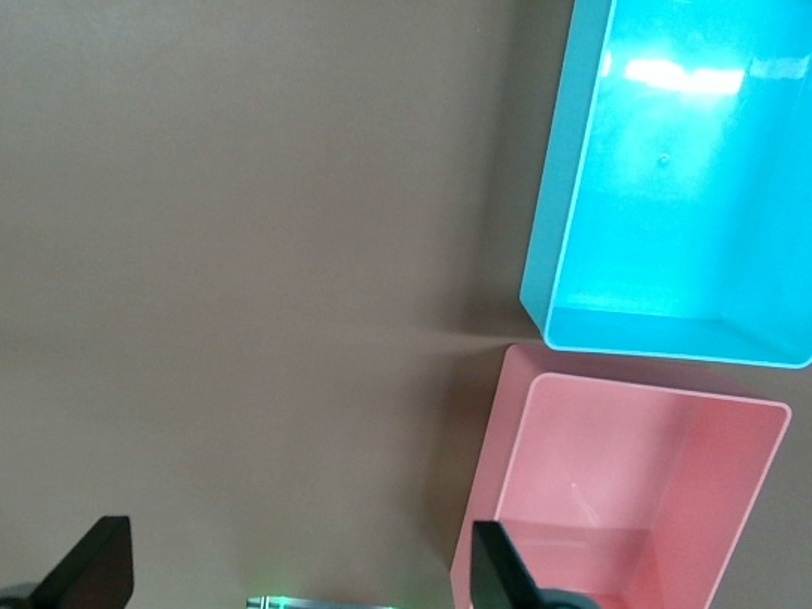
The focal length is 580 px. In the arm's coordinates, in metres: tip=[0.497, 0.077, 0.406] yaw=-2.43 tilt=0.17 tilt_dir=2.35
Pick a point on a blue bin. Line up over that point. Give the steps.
Blue bin: at (554, 215)
Going straight down, the gripper lands at: (324, 267)
Error right in the image ≈ 0.191 m
Error up in the image ≈ 0.051 m
Image right, in the arm's axes = (cos(yaw), sin(yaw)) = (cos(-2.43), sin(-2.43)) = (-0.757, -0.653)
Image up, in the arm's axes = (-sin(yaw), cos(yaw)) = (0.653, -0.757)
Move = error right × image right + error up × image up = 0.191 × (-0.757, -0.653) + 0.051 × (0.653, -0.757) = (-0.111, -0.163) m
Target = tip + move = (0.497, 0.077) + (-0.111, -0.163) = (0.386, -0.086) m
Length of the move = √((-0.111)² + (-0.163)²) = 0.197 m
Already lined up (within 0.02 m)? 0.197 ≥ 0.02, so no
